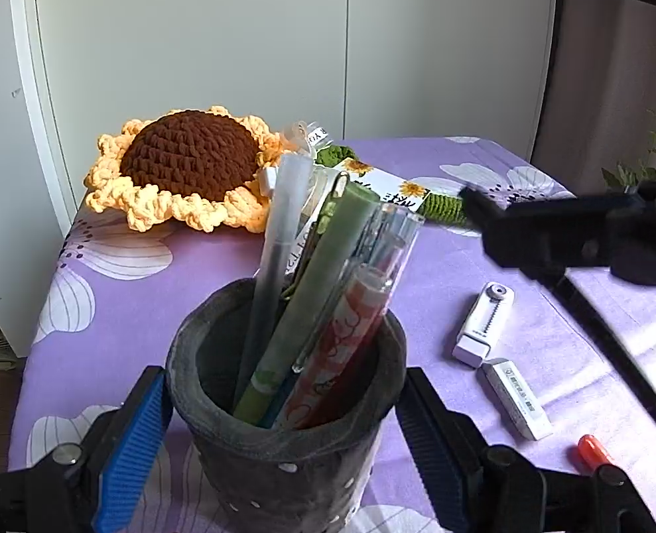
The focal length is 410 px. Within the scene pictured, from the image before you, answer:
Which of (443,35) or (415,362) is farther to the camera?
(443,35)

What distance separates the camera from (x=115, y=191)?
292mm

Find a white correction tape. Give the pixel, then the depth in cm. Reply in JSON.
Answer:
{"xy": [482, 324], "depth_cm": 25.1}

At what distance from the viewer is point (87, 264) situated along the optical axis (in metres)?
0.295

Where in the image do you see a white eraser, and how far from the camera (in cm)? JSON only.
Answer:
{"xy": [519, 397], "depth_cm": 20.6}

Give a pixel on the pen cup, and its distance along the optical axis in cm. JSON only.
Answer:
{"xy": [286, 440], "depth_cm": 9.2}

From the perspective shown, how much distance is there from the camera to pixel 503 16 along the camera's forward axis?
0.693 metres

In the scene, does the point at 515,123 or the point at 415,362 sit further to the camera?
the point at 515,123

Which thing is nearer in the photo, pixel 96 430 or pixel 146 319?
pixel 96 430

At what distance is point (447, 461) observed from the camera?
0.079 meters

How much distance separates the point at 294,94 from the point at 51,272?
0.554 meters

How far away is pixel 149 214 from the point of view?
288 millimetres

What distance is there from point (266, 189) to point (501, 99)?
2.430ft

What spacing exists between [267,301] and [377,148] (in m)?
0.439

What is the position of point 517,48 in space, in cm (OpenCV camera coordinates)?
(43.7, -48.5, 74.8)

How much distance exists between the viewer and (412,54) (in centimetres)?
69.2

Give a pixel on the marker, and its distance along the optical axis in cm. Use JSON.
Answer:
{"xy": [618, 360], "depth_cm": 11.5}

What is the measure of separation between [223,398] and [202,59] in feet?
2.000

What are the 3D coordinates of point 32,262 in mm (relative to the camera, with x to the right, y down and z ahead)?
(-535, -9, 599)

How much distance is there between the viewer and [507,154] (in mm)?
550

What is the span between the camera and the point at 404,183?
0.364 metres
